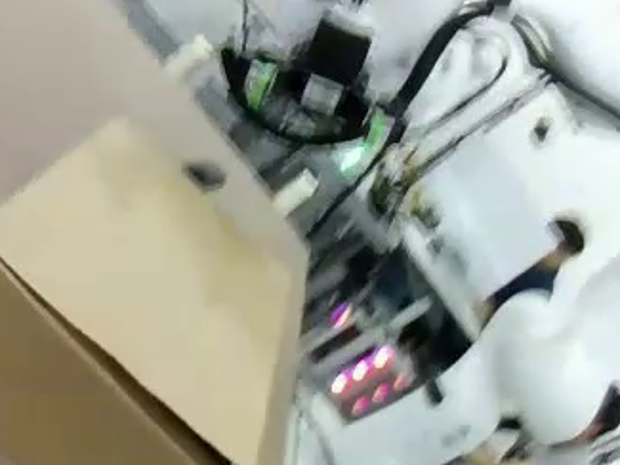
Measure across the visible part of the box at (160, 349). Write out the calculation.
Physical size ~ 18.7 cm
Edges: (10, 199), (260, 448)
Apparent size = sqrt((260 - 10)**2 + (448 - 199)**2) = 353 px
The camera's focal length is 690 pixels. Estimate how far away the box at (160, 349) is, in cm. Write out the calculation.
Depth = focal length * physical size / apparent size = 690 * 18.7 / 353 = 36.6 cm
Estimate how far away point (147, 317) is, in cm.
36.7
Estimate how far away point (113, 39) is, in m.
0.833
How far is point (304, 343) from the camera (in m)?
2.931
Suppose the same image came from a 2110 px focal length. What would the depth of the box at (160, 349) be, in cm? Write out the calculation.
Depth = focal length * physical size / apparent size = 2110 * 18.7 / 353 = 111.8 cm
